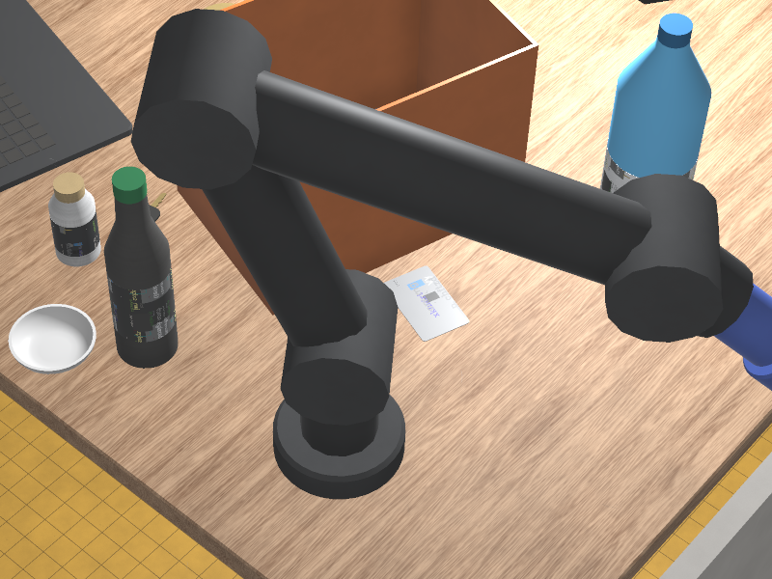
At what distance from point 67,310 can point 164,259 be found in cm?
16.5

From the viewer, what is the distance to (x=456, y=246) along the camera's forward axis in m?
1.900

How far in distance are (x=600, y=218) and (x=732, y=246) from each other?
49.5 cm

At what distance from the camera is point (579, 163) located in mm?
1984

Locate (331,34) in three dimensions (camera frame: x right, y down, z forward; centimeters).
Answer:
(-5.6, -26.3, 190.5)

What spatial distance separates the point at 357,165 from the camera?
4.604ft

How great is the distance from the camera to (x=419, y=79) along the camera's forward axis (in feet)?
6.648

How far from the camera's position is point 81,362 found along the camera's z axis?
1765 millimetres

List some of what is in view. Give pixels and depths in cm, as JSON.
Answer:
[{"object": "card", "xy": [427, 303], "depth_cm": 184.8}, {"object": "bottle", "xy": [139, 277], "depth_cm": 168.5}]

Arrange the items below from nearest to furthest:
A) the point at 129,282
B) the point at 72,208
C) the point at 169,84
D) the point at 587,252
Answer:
the point at 169,84 → the point at 587,252 → the point at 129,282 → the point at 72,208

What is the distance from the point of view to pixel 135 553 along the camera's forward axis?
105.68 inches

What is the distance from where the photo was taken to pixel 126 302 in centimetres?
171.4

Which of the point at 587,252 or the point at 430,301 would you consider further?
the point at 430,301

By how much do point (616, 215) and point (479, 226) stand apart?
111 mm

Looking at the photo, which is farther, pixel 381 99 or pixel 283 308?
pixel 381 99

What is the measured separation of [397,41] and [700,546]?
0.825 m

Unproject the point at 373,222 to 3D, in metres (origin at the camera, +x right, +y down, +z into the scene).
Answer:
(-0.012, -0.066, 1.822)

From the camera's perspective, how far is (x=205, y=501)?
1.686 meters
